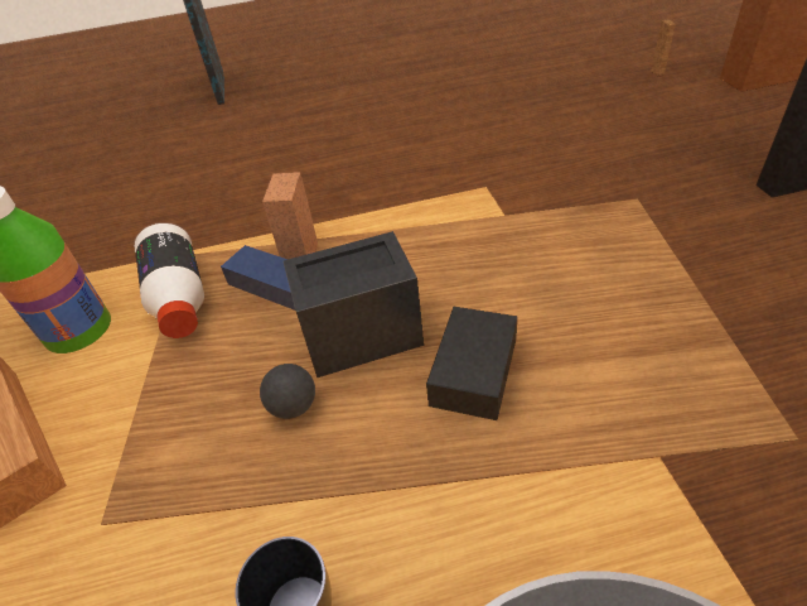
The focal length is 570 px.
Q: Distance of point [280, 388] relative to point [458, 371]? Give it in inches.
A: approx. 4.9 inches
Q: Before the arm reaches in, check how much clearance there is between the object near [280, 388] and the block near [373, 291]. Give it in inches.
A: approx. 0.4 inches
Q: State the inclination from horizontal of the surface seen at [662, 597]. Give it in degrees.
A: approx. 90 degrees
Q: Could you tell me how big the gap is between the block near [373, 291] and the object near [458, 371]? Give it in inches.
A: approx. 0.8 inches
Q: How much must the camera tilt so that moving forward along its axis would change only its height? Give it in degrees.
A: approx. 46 degrees
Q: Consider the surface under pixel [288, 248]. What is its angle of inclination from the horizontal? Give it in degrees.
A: approx. 90 degrees
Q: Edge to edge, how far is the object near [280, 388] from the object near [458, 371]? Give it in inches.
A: approx. 3.2 inches
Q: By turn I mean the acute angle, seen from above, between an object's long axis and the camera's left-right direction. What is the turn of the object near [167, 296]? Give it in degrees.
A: approx. 67 degrees
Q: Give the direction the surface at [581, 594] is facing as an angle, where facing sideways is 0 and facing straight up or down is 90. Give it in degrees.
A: approx. 1 degree
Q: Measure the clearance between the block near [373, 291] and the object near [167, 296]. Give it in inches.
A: approx. 3.3 inches
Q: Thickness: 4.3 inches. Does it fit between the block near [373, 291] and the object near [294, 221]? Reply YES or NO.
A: NO
